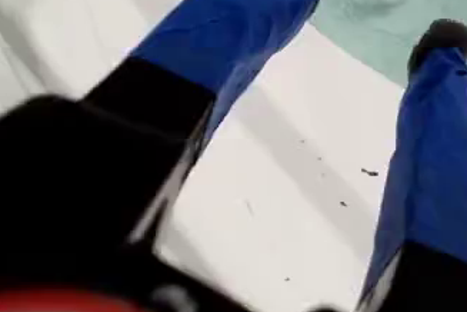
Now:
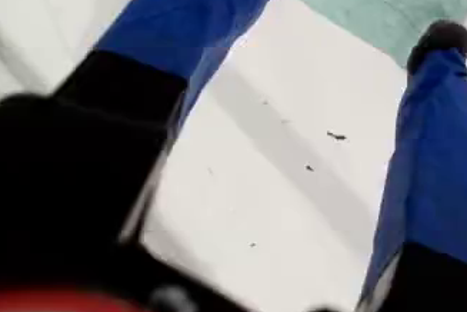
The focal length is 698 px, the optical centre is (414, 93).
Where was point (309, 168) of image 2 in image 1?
[343, 203]
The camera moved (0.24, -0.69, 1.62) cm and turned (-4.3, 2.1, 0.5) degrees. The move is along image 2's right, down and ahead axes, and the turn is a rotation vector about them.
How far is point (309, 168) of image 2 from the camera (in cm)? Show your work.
Same point in image 1: (343, 203)
Lens distortion: small
With the camera's turn undone = (343, 203) rotated by (4.3, -2.1, -0.5) degrees = (319, 151)
Parallax in y = 151 − 168 = -17 px
Pixels from centre = 151 − 93 = 58 px
Depth = (focal length × move down − pixels from centre × move ahead) ÷ parallax = (698 × (-0.69) − 58 × 1.62) ÷ (-17) = (-481.62 − 93.96) ÷ (-17) = -575.58 ÷ (-17) = 33.9 cm
